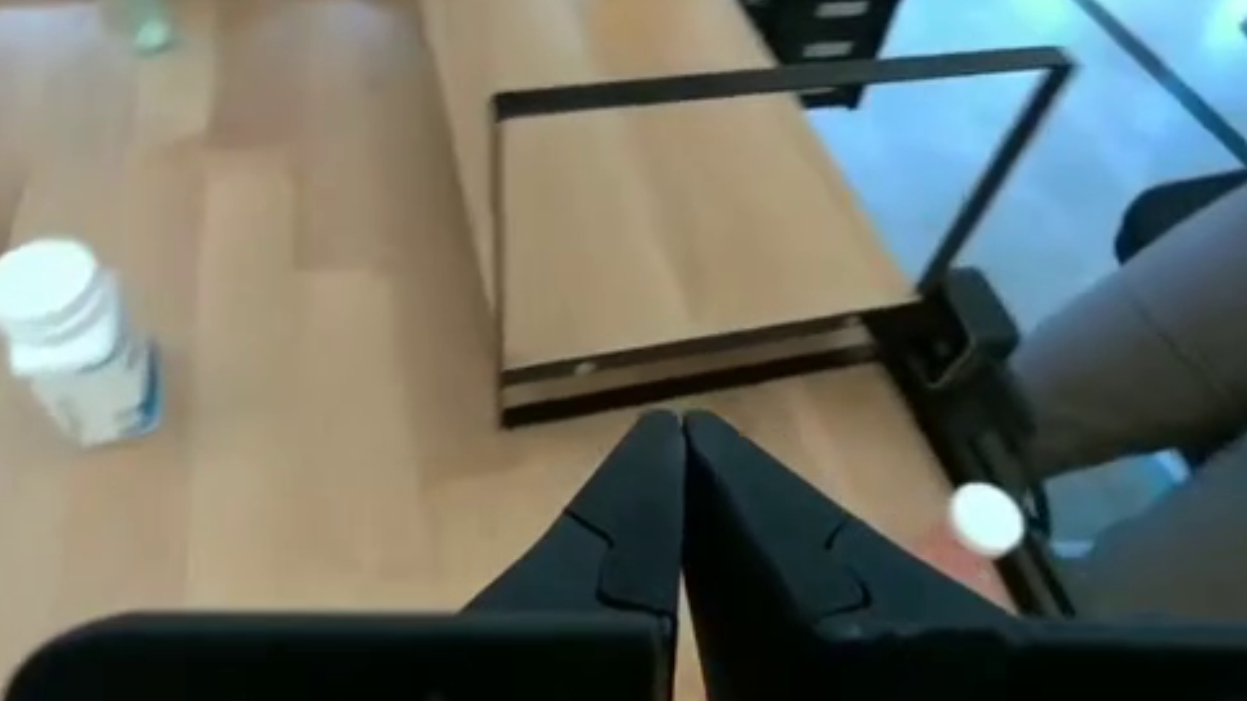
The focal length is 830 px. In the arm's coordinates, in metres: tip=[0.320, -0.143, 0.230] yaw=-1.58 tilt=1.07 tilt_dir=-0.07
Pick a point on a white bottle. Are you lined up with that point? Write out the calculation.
White bottle: at (50, 299)
Spot straight below the gripper: below the image
Offset right in the image ≈ -0.197 m
Offset up in the image ≈ 0.145 m
Image right, in the arm's axes = (cos(yaw), sin(yaw)) = (cos(-1.58), sin(-1.58)) = (-0.009, -1.000)
Image up, in the arm's axes = (-sin(yaw), cos(yaw)) = (1.000, -0.009)
Move = offset right * image right + offset up * image up = -0.197 * (-0.009, -1.000) + 0.145 * (1.000, -0.009) = (0.147, 0.196) m
New position = tip + move = (0.320, -0.143) + (0.147, 0.196) = (0.467, 0.053) m
Length of the move = sqrt(0.147^2 + 0.196^2) = 0.245 m
Lined up (within 0.02 m)? 0.245 >= 0.02, so no
